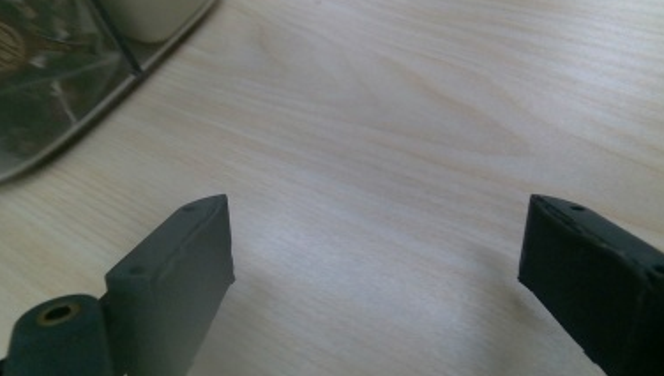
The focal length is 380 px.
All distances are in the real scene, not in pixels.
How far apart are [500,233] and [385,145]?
0.158 ft

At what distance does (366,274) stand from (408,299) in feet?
0.046

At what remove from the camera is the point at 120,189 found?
0.132m

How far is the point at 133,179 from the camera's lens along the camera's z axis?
134 millimetres

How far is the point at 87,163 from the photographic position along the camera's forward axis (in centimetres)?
13.9

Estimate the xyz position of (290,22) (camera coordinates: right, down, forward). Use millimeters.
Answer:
(-18, -74, 173)

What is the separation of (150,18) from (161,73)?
0.021 m

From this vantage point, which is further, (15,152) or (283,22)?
(283,22)

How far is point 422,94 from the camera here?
14.8cm

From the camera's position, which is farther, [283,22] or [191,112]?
[283,22]

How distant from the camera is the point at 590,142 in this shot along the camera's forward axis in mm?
132

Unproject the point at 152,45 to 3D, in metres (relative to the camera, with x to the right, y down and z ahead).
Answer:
(-0.072, -0.057, 0.156)

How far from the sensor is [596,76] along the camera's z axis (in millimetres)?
147

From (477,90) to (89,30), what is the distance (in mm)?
138

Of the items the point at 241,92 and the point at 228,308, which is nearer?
the point at 228,308

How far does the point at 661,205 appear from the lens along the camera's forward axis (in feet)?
0.390

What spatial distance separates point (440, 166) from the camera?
13.1 centimetres

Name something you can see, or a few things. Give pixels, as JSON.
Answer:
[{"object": "clear container", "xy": [48, 78]}]
